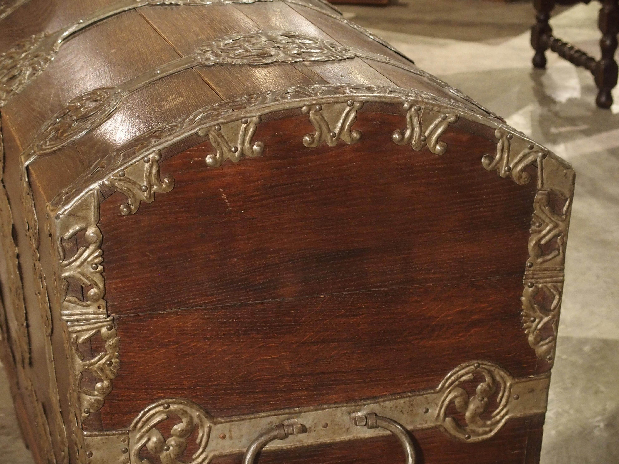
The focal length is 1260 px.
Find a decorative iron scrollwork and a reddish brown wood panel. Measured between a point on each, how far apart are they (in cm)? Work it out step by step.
Decorative iron scrollwork: pixel (88, 307), depth ≈ 145.7 cm
Reddish brown wood panel: pixel (314, 221), depth ≈ 151.5 cm
Difference in the image plane ≈ 28.1 cm
Depth difference = 151.5 - 145.7 = 5.8 cm
Straight-line distance = sqrt(difference in the image plane^2 + depth difference^2) = sqrt(28.1^2 + 5.8^2) = 28.7 cm
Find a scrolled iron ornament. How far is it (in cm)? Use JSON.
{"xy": [475, 401], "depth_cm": 166.7}
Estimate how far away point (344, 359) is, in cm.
160.4
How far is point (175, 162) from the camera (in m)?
1.43
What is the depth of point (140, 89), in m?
1.63
